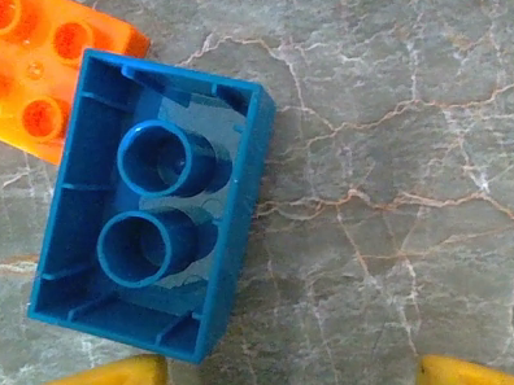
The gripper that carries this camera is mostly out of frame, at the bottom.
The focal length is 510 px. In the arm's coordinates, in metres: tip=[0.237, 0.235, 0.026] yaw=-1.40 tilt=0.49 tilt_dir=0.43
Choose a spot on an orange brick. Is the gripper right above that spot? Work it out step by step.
Orange brick: at (13, 83)
Going straight down, the gripper lands at: (304, 359)
Error right in the picture ≈ -0.057 m
Error up in the picture ≈ 0.056 m
Picture right, in the arm's axes = (cos(yaw), sin(yaw)) = (cos(-1.40), sin(-1.40)) = (0.170, -0.985)
Picture up, in the arm's axes = (-sin(yaw), cos(yaw)) = (0.985, 0.170)
Move = error right × picture right + error up × picture up = -0.057 × (0.170, -0.985) + 0.056 × (0.985, 0.170) = (0.045, 0.066) m
Target = tip + move = (0.237, 0.235) + (0.045, 0.066) = (0.282, 0.301) m
Length of the move = √(0.045² + 0.066²) = 0.080 m
Lined up (within 0.02 m)? 0.080 ≥ 0.02, so no
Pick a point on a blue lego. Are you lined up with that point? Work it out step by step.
Blue lego: at (105, 291)
Going straight down, the gripper lands at: (304, 359)
Error right in the picture ≈ -0.040 m
Error up in the picture ≈ 0.014 m
Picture right, in the arm's axes = (cos(yaw), sin(yaw)) = (cos(-1.40), sin(-1.40)) = (0.170, -0.985)
Picture up, in the arm's axes = (-sin(yaw), cos(yaw)) = (0.985, 0.170)
Move = error right × picture right + error up × picture up = -0.040 × (0.170, -0.985) + 0.014 × (0.985, 0.170) = (0.007, 0.042) m
Target = tip + move = (0.237, 0.235) + (0.007, 0.042) = (0.244, 0.277) m
Length of the move = √(0.007² + 0.042²) = 0.043 m
Lined up (within 0.02 m)? 0.043 ≥ 0.02, so no
